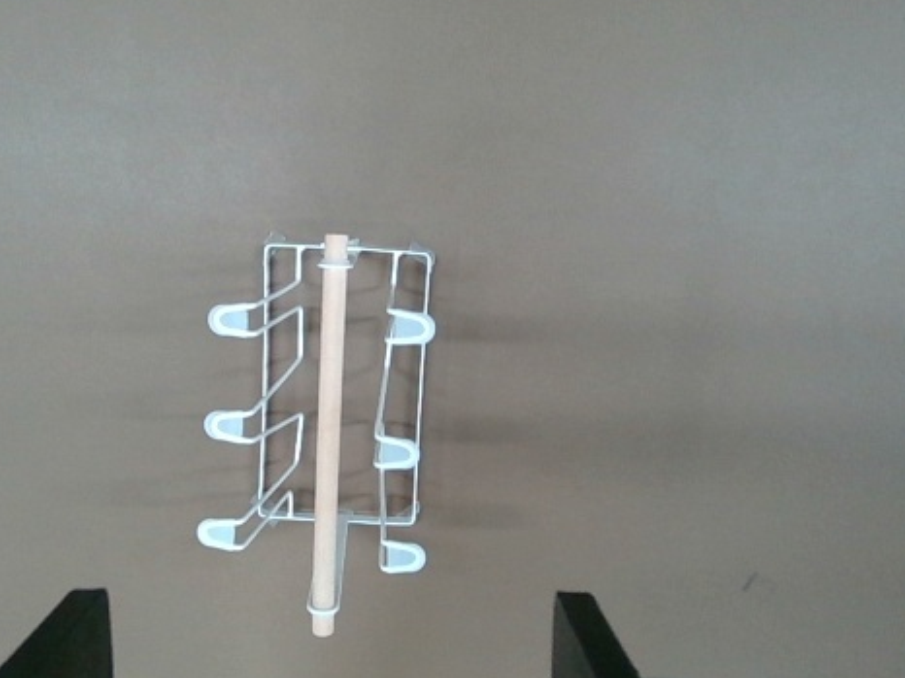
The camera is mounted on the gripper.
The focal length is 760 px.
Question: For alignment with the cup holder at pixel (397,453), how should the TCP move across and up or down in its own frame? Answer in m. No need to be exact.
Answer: right by 0.02 metres, down by 0.03 metres

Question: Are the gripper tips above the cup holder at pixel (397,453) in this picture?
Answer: no

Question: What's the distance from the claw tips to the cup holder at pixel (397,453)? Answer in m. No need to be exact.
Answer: about 0.31 metres

